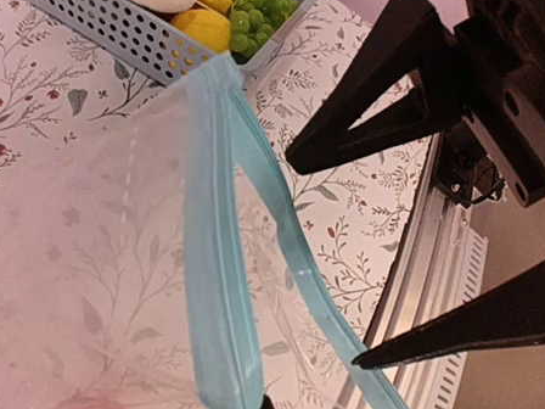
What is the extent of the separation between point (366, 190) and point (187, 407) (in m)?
0.294

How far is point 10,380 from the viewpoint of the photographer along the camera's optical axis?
0.782 ft

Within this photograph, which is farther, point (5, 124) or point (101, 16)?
point (101, 16)

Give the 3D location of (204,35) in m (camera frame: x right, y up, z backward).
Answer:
(-0.060, 0.154, -0.355)

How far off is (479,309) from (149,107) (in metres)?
0.355

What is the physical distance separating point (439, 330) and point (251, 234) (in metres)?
0.281

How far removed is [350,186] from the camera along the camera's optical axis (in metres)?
0.448

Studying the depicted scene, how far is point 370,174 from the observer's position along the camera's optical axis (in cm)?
47.0

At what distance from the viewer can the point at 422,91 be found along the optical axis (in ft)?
0.480

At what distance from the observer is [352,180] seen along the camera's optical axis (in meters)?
0.454

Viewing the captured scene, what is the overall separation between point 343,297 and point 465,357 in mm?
176

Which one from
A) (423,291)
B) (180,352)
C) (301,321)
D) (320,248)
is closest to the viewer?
(180,352)

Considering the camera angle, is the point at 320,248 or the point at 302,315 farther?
the point at 320,248

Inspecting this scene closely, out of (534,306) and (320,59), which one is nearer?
(534,306)

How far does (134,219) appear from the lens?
1.090 feet

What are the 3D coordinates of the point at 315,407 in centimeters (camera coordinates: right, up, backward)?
(3.9, -17.2, -32.4)

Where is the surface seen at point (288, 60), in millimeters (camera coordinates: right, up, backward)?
(22, 181, -502)

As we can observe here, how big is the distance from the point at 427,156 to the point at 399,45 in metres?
0.442

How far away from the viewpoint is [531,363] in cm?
45.7

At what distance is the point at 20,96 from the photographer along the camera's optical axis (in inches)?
13.11

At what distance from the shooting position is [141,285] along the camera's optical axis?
313mm

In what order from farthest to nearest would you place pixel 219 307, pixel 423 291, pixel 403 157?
pixel 403 157
pixel 423 291
pixel 219 307

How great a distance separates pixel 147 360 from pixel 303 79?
367 millimetres
